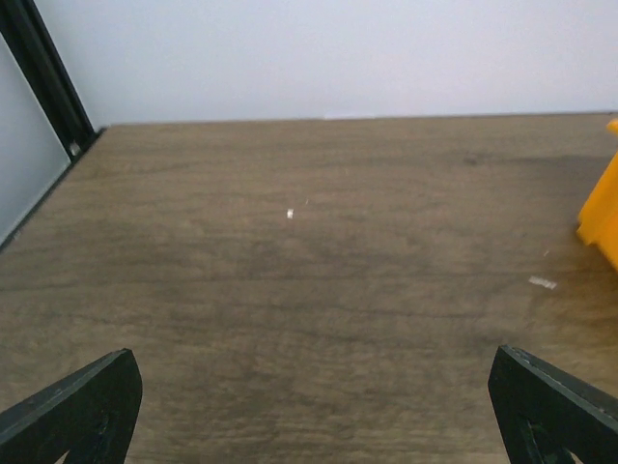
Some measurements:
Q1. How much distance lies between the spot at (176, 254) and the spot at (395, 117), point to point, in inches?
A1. I'd say 12.1 in.

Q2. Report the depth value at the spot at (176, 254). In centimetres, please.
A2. The camera is 27.5 cm from the spot at (176, 254).

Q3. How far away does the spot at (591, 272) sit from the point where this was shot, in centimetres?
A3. Estimated at 24.8 cm.

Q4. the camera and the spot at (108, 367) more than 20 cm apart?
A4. no

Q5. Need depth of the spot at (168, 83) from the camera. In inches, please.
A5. Looks like 16.8 in.

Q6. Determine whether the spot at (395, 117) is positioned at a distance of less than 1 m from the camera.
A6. yes

